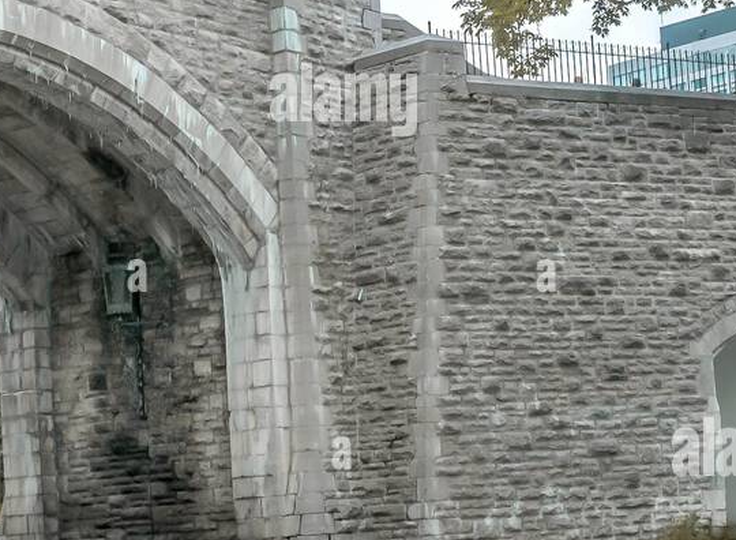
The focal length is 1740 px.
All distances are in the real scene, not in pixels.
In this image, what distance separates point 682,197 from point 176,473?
6.59 m

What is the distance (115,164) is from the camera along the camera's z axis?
19.1 m

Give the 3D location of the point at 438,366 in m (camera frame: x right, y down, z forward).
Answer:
(0.73, 1.00, 18.20)

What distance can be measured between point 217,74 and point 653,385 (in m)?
6.03

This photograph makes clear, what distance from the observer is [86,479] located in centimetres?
2033

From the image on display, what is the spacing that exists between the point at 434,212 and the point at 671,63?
546 centimetres

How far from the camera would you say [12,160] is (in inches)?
765

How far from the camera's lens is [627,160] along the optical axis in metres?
19.8

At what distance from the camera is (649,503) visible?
63.8 ft

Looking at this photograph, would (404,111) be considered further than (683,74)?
No

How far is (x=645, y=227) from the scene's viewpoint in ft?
65.0

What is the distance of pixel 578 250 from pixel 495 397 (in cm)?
201

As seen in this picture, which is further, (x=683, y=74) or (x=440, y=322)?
(x=683, y=74)

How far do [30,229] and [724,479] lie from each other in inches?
371

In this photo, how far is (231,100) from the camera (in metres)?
18.1

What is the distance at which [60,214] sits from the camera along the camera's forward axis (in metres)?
20.0

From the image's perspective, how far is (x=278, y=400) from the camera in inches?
718

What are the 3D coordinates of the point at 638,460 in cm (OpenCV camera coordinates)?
(299, 209, 1941)

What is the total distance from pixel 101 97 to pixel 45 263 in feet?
14.4

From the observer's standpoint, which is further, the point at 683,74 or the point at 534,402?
the point at 683,74

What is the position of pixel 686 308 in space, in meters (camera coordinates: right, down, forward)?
(3.64, 0.44, 19.96)
